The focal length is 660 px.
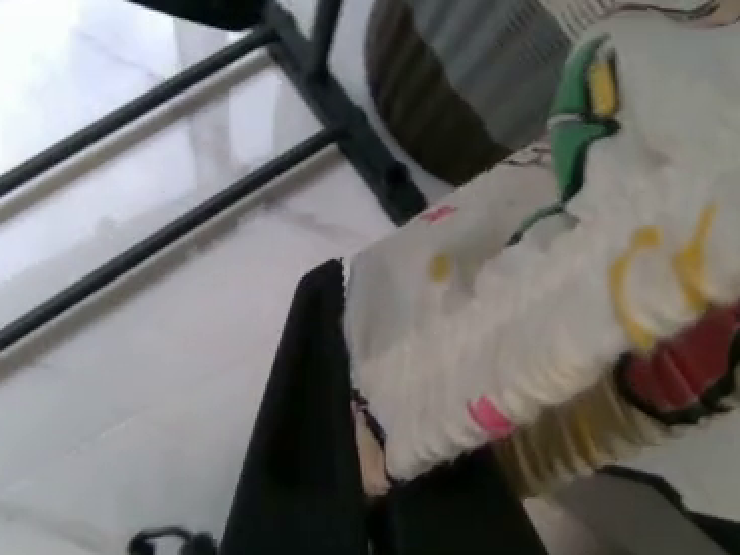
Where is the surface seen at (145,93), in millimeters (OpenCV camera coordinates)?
(-241, -196, 683)

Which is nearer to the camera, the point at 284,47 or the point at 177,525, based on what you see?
the point at 177,525

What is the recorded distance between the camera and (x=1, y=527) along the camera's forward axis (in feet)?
1.829

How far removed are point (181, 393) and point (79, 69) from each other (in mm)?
377

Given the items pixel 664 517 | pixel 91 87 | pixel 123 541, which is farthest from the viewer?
pixel 91 87

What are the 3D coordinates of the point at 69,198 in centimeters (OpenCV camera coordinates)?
(-31.6, -8.3, 65.6)

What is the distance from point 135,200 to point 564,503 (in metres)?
0.494

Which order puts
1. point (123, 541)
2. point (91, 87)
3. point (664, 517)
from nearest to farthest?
point (664, 517), point (123, 541), point (91, 87)

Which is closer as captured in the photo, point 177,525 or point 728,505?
point 177,525

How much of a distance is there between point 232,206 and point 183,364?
0.175 meters

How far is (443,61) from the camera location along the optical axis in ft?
1.977

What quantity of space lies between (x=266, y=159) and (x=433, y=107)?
0.610 feet

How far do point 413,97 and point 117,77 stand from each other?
0.324 metres

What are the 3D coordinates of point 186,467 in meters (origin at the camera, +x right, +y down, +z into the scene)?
(-0.178, 0.183, 0.608)

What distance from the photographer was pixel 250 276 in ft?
2.213

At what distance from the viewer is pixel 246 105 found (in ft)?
2.378

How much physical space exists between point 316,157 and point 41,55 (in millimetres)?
325

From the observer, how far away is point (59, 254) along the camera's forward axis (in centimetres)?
63.9

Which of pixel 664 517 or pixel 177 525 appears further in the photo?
pixel 177 525

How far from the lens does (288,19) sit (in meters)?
0.727

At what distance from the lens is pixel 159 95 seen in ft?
2.253

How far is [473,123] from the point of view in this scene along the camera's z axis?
62.5 centimetres

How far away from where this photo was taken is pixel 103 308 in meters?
0.633
